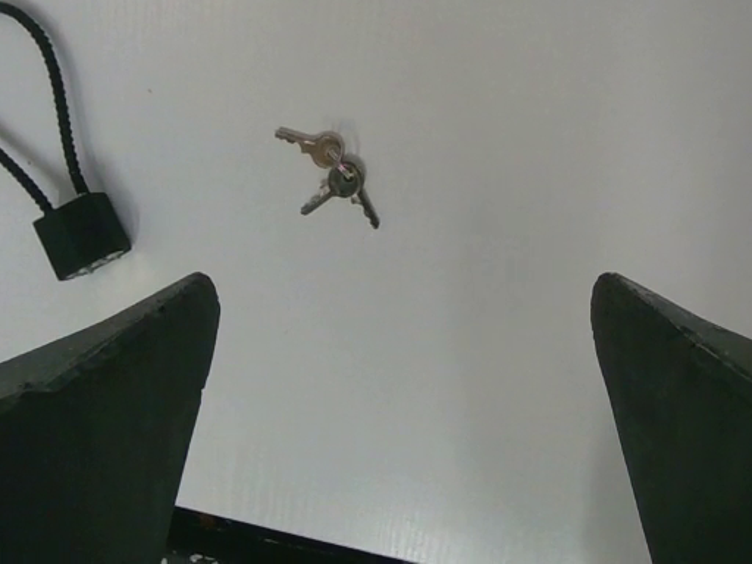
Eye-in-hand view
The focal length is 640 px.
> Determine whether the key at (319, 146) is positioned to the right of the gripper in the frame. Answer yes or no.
No.
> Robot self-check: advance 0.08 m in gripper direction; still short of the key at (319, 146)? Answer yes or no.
Yes.
